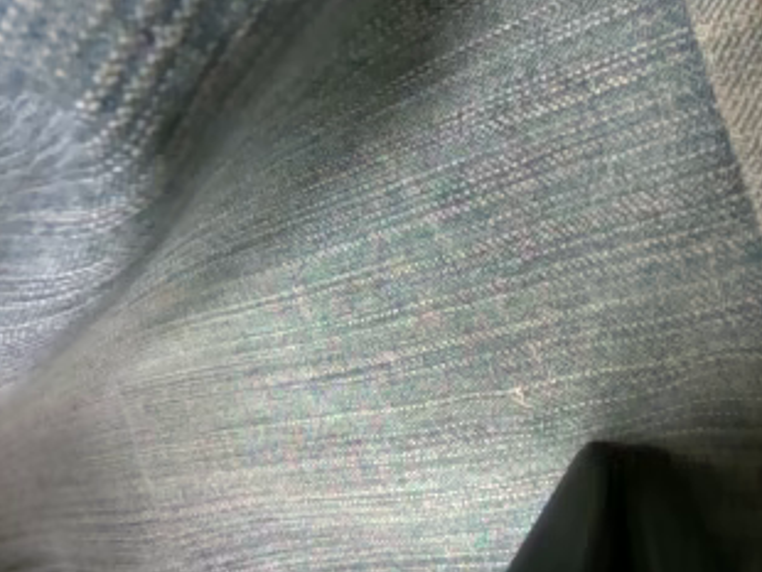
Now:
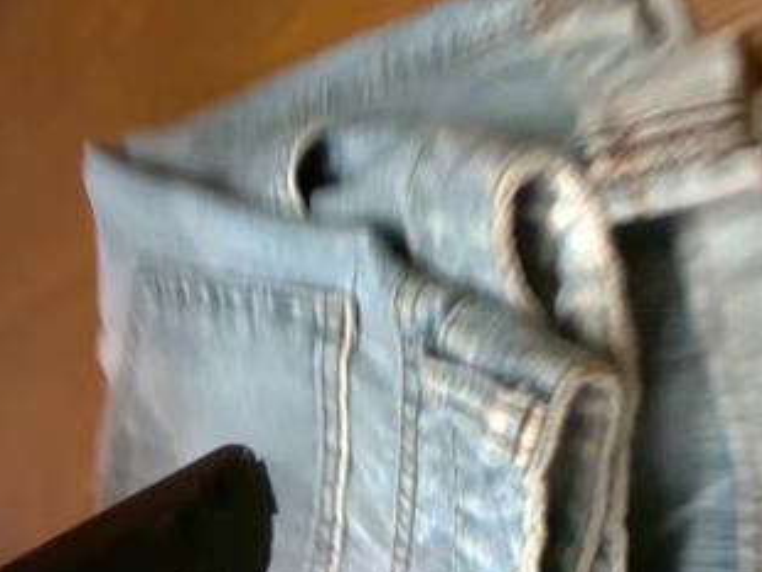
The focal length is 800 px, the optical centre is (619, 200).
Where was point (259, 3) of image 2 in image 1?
out of view
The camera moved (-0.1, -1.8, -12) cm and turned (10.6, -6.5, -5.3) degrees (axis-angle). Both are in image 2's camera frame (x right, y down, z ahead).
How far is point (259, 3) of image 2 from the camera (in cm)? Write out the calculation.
Same point in image 1: out of view, so can't triangulate
Estimated depth ~ 29.7 cm
